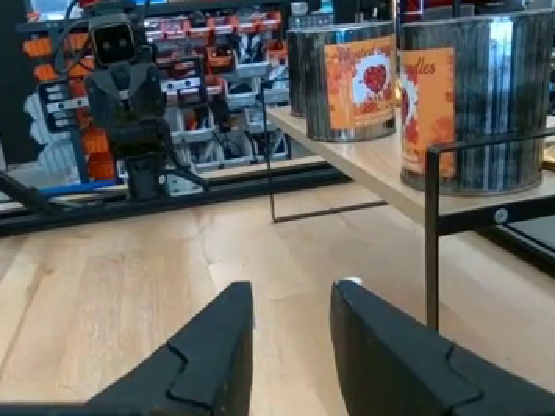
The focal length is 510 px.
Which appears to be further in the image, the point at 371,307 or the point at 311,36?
the point at 311,36

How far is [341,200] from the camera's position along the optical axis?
0.725m

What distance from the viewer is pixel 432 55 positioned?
0.263m

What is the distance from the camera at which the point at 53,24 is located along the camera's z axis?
245.8 centimetres

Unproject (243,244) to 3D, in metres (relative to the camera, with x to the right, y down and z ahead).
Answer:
(-0.043, 0.044, 0.612)

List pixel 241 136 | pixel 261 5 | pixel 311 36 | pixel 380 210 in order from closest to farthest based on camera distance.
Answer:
pixel 311 36 < pixel 380 210 < pixel 261 5 < pixel 241 136

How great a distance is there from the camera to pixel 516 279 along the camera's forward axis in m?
0.484

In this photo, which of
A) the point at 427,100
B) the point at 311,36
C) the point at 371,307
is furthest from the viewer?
the point at 311,36

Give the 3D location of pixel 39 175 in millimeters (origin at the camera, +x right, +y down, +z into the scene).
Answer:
(-1567, -212, 3235)

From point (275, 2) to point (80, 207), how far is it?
185.8cm

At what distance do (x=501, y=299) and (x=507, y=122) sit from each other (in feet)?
0.784

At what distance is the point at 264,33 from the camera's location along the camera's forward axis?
233.0cm

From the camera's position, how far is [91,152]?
280.3 centimetres

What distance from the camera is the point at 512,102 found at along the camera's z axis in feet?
0.859

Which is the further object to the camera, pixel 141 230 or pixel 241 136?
pixel 241 136

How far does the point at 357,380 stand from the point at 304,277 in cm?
43.4

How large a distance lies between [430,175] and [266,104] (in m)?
2.264

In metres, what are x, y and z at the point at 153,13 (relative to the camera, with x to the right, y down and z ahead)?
(-0.544, -0.853, 2.196)

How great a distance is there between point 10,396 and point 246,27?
2146 millimetres

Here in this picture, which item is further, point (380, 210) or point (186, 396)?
point (380, 210)

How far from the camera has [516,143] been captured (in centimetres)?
26.4

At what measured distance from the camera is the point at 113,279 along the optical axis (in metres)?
0.549

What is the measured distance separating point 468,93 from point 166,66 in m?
2.218
